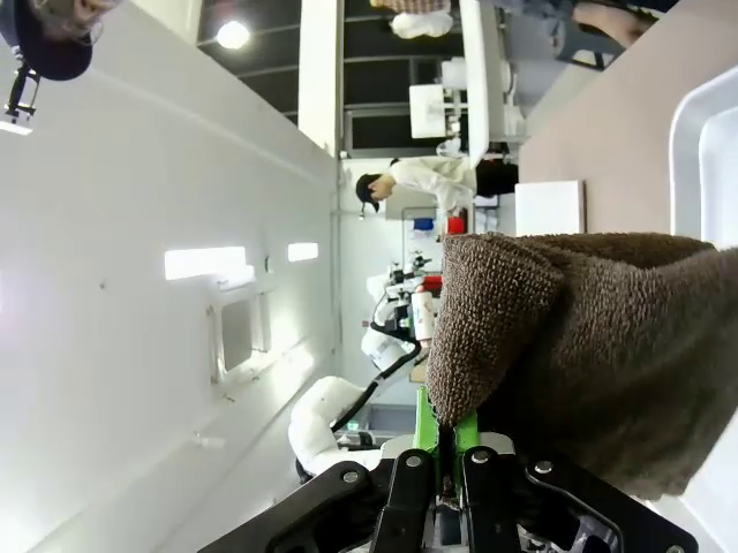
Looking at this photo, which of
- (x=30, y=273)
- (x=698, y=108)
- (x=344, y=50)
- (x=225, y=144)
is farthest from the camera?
(x=344, y=50)

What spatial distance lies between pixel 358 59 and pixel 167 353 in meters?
5.011

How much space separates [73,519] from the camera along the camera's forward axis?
131.7 centimetres

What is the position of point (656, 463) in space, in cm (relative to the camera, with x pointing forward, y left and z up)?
(11.2, -10.2, -6.1)

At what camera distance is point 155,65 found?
1951mm

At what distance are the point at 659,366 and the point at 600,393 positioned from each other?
0.020 metres

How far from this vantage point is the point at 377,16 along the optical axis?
514.5 centimetres

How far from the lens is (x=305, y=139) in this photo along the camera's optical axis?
4.621m

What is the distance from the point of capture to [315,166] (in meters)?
4.972

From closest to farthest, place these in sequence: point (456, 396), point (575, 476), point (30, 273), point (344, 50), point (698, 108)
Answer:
point (575, 476), point (456, 396), point (698, 108), point (30, 273), point (344, 50)

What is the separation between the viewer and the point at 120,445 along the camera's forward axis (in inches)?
67.69

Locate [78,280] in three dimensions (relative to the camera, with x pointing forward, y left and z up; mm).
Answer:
(1548, 1236, 36)

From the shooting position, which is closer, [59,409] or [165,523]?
[59,409]

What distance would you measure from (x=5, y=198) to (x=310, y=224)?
3743 mm

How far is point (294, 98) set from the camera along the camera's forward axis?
529.5 centimetres

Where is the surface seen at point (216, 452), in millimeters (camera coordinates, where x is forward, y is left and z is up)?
(2610, 999, -1115)

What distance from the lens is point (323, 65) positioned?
5.204m

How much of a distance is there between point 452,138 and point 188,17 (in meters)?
3.681

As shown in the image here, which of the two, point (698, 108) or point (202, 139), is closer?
point (698, 108)

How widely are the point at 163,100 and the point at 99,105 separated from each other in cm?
54.7

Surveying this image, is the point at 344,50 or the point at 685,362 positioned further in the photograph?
the point at 344,50

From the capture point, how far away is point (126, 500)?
168.4 cm

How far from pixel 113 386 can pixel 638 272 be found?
2115mm
